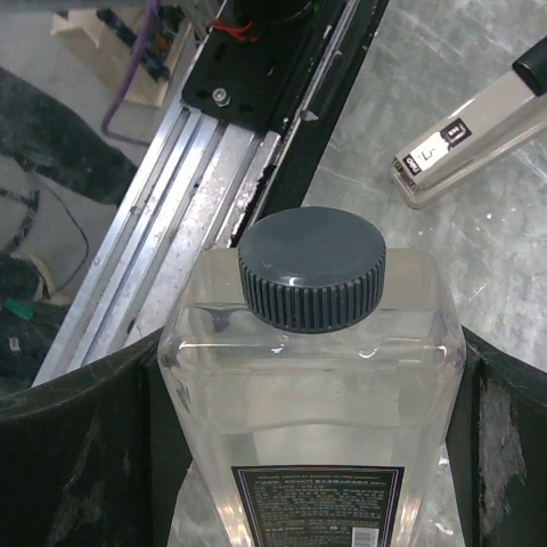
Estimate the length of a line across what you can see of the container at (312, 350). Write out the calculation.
True size ≈ 6.8 cm
Edges: (163, 377), (460, 377)
Size in pixels = 460 − 163 = 297 px
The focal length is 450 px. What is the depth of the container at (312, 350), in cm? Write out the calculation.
Distance from the camera = focal length × true size ÷ size in pixels = 450 × 6.8 ÷ 297 = 10.3 cm
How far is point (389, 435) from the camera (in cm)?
10.7
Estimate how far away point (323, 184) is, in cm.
30.4
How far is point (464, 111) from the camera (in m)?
0.26
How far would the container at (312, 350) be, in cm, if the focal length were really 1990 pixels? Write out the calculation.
Distance from the camera = focal length × true size ÷ size in pixels = 1990 × 6.8 ÷ 297 = 45.6 cm
